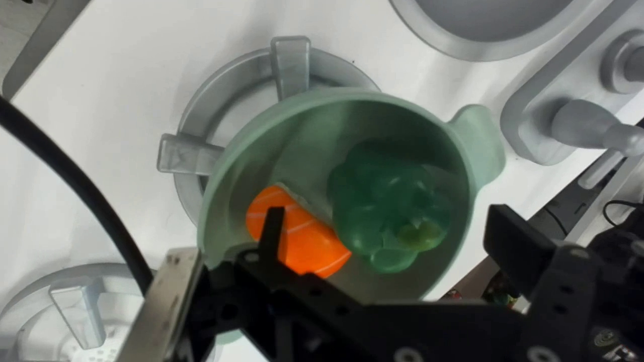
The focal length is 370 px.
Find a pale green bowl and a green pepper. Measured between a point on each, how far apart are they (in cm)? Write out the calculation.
Pale green bowl: at (327, 95), depth ≈ 12.8 cm
Green pepper: at (382, 196), depth ≈ 15.0 cm
Gap in the image plane ≈ 4.2 cm
Depth gap = 15.0 - 12.8 = 2.2 cm
Distance = sqrt(gap in the image plane^2 + depth gap^2) = sqrt(4.2^2 + 2.2^2) = 4.7 cm
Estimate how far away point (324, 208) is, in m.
0.182
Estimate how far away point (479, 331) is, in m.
0.086
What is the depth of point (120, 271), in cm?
21.4
